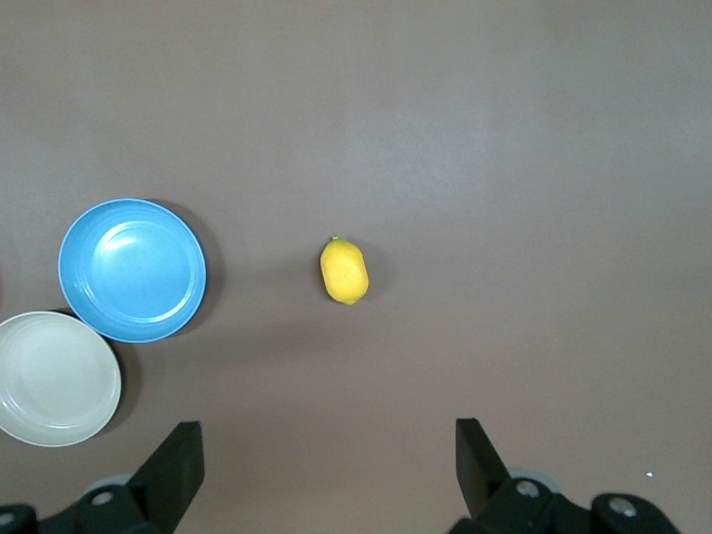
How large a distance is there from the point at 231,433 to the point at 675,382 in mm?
677

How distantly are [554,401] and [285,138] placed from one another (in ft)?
1.813

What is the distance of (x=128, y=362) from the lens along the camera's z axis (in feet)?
2.053

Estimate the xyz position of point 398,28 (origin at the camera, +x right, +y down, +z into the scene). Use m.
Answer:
(0.054, -0.323, 0.574)

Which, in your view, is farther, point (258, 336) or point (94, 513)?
point (258, 336)

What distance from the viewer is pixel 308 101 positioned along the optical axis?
58.4 centimetres

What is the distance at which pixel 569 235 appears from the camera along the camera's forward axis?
2.020 feet

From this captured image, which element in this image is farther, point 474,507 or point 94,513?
point 474,507

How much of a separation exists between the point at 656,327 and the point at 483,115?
0.408 metres

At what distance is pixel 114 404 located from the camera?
2.007 feet

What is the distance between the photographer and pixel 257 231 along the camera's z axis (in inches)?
23.84

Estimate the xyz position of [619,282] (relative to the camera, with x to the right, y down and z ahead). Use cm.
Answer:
(38.2, 1.9, 62.7)

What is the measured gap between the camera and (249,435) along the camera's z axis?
645 mm

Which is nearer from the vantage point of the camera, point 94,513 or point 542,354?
point 94,513

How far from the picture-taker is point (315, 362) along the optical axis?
63.3 cm

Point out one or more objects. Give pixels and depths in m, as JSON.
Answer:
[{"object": "beige-pink plate", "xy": [57, 379], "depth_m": 0.616}, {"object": "yellow lemon", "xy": [344, 270], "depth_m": 0.554}, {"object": "blue plate", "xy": [132, 270], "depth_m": 0.602}]

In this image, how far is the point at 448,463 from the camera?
0.658 meters

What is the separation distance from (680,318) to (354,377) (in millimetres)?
494
